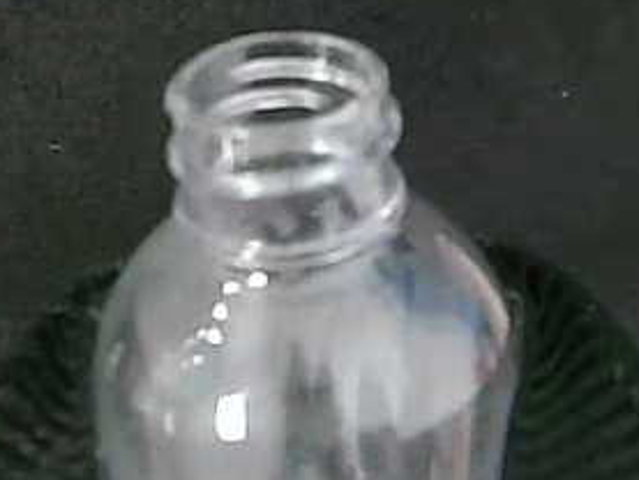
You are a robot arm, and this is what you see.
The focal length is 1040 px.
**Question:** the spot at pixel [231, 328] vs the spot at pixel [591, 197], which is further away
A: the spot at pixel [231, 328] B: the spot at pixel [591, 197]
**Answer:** B

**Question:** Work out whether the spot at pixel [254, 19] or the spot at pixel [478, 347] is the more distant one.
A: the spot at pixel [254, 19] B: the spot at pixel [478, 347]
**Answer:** A

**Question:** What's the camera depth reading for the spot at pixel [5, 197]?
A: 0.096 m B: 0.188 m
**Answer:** B

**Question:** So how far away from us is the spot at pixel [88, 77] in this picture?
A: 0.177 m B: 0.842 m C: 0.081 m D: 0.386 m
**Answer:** A

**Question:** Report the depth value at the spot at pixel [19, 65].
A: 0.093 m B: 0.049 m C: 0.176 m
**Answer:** C

